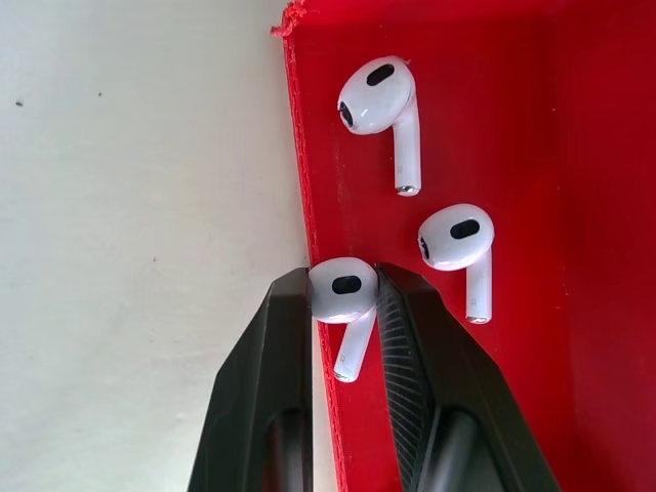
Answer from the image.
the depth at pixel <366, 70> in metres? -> 0.091
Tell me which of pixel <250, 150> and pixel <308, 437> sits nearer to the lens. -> pixel <308, 437>
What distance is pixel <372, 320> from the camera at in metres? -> 0.102
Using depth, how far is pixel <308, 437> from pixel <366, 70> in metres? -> 0.076
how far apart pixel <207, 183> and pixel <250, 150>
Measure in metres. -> 0.015
